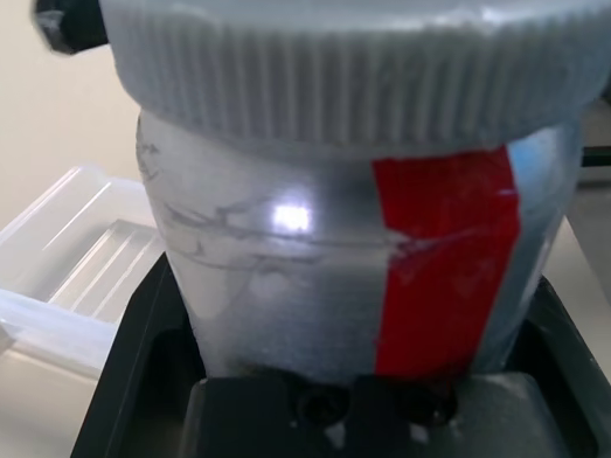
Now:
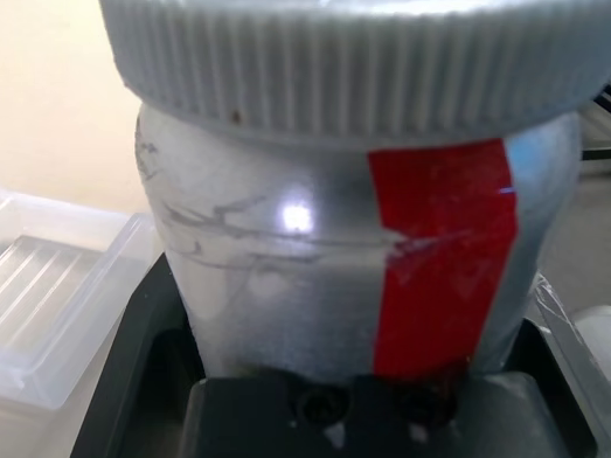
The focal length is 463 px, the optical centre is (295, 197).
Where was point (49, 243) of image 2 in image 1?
[143, 228]
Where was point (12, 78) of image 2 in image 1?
[102, 70]
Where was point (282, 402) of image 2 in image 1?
on the gripper
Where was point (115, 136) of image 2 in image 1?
hidden
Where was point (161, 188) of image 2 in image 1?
on the gripper
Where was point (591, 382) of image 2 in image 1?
on the gripper
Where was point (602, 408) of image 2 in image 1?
on the gripper
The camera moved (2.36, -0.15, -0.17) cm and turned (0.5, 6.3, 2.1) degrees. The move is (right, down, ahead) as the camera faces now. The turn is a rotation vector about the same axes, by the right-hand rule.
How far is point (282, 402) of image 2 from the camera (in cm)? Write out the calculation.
In image 1: it moves with the camera, so can't triangulate
Estimated depth ≈ 6.2 cm
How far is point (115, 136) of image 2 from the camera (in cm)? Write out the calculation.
In image 1: hidden, so can't triangulate
Estimated depth ≈ 36.8 cm
